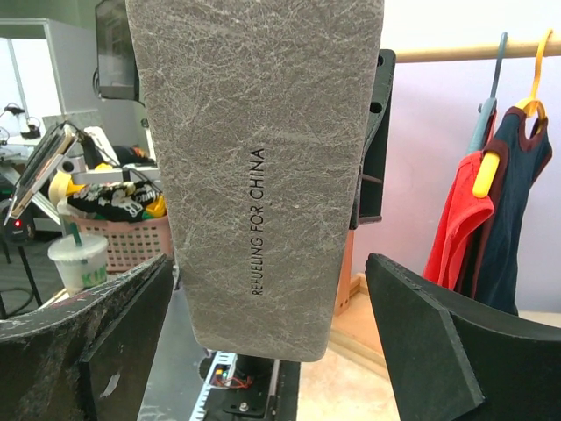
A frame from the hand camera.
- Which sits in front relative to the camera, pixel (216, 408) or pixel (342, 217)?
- pixel (342, 217)
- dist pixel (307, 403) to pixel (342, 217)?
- approx. 567 millimetres
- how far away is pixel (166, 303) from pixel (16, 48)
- approx. 3731 millimetres
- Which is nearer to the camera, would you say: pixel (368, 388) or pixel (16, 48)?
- pixel (368, 388)
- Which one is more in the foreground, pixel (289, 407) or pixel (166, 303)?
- pixel (166, 303)
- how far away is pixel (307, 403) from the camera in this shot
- approx. 580 millimetres
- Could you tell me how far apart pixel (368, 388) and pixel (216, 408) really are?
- approx. 268 millimetres
